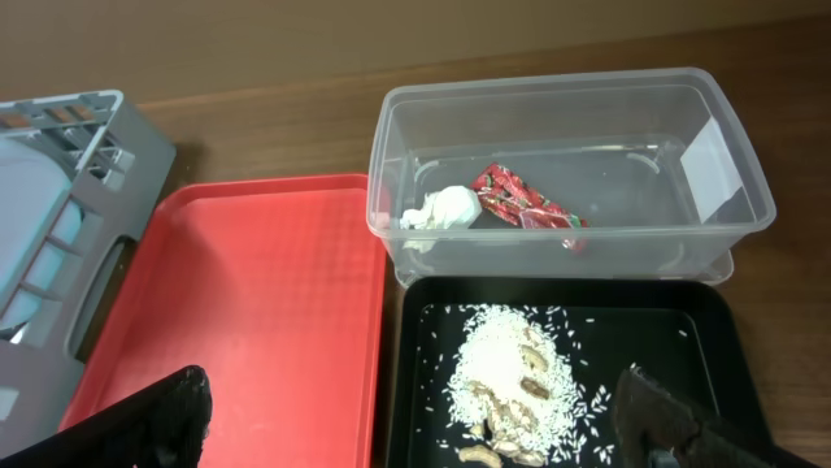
**Question:** how far r the fingers from the black tray near <642, 311>
Answer in mm. Answer in a sentence.
**Answer:** The black tray near <642, 311> is located 356mm from the end effector's fingertips.

**Question:** How far ahead of the fingertips, along the gripper's axis, is the red tray near <249, 300>? Answer in mm. Answer in a sentence.
**Answer:** Depth-wise, along the approach, the red tray near <249, 300> lies in front of the fingers by 302mm.

**Question:** How far must the arm move sideways so the gripper is aligned with the red tray near <249, 300>? Answer in mm. Answer in a sentence.
**Answer:** Relative to the jaws, the side-to-side position of the red tray near <249, 300> is 173mm left.

